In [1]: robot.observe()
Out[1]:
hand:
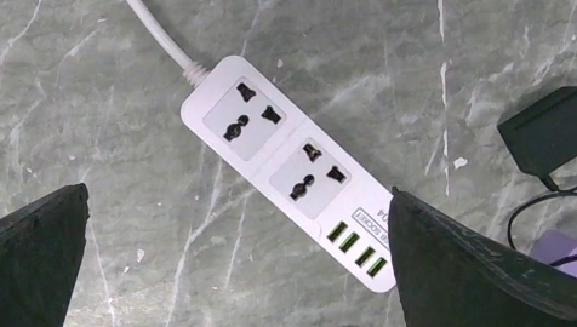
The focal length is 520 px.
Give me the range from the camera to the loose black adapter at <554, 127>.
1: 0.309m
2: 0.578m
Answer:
1
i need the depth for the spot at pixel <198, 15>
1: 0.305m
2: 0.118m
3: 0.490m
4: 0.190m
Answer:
1
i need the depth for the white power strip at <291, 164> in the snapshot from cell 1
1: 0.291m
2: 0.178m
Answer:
1
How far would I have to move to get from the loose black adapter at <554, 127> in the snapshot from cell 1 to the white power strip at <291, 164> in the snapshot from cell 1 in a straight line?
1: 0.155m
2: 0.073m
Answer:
1
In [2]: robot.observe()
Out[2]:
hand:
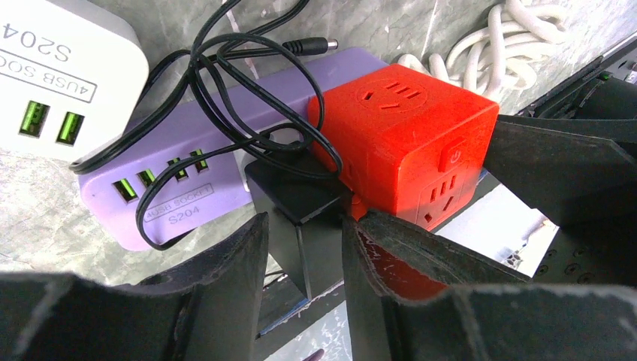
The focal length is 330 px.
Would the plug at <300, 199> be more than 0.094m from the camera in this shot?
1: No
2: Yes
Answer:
2
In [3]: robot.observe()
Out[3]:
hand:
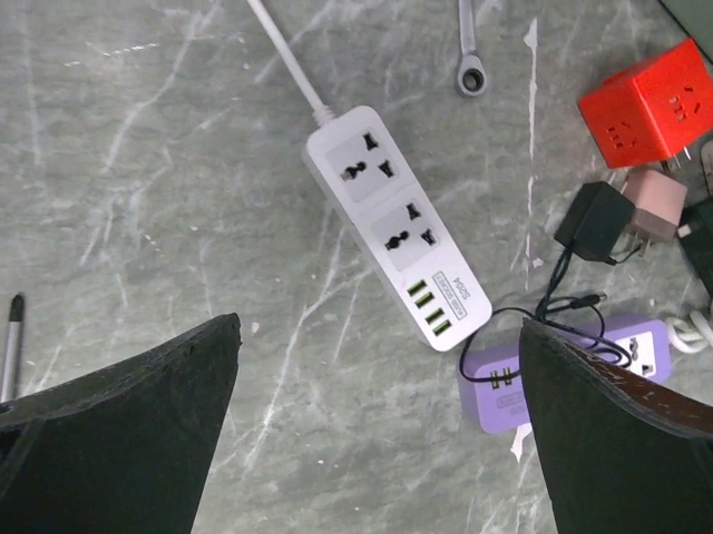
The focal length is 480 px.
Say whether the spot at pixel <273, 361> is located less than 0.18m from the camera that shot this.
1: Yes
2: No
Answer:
2
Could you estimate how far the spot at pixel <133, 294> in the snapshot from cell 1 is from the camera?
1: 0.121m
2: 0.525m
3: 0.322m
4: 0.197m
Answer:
3
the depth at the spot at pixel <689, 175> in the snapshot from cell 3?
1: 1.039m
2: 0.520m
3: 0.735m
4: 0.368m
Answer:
4
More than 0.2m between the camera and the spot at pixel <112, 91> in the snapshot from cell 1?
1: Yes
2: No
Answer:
1
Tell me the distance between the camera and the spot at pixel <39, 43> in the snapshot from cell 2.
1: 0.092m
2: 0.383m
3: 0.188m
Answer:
1
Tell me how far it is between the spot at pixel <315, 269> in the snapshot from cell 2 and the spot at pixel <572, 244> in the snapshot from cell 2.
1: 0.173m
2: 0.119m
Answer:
2
